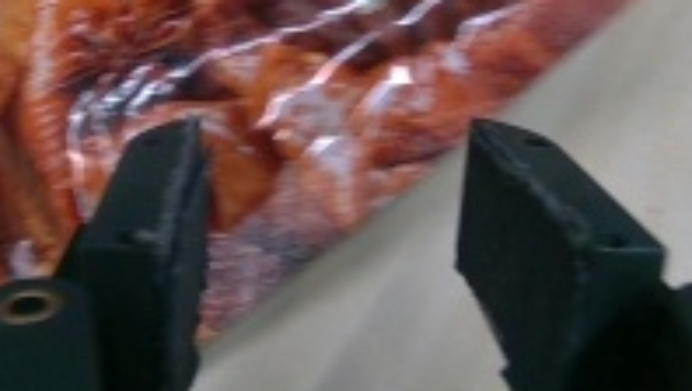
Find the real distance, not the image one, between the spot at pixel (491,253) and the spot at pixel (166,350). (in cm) about 4.2 cm
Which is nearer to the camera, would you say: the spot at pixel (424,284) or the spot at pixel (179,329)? the spot at pixel (179,329)
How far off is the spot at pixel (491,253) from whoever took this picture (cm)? about 9.6 cm
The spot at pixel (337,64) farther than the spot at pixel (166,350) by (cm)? about 8.2 cm
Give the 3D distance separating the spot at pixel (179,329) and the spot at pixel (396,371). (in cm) about 7.8 cm
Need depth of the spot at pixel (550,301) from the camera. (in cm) about 8.2 cm
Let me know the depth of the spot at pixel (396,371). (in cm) about 15.1 cm
